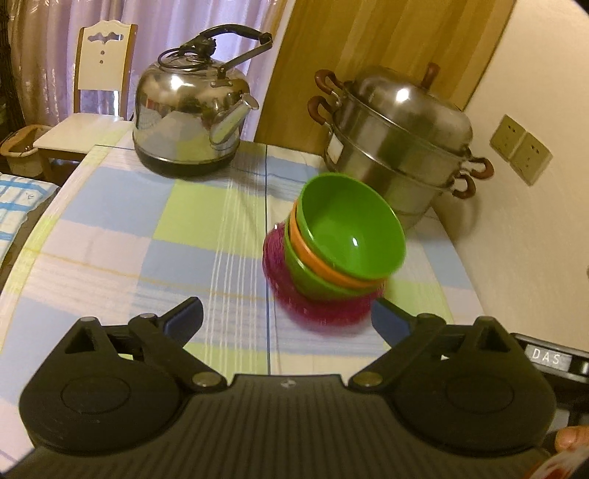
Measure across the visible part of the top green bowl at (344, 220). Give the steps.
Real size ≈ 14.6 cm
Edge pixels: (303, 187), (399, 267)
Size in pixels = √((399 - 303)² + (267 - 187)²) = 125 px
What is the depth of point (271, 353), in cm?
31.4
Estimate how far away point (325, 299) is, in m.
0.327
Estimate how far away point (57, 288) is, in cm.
26.4
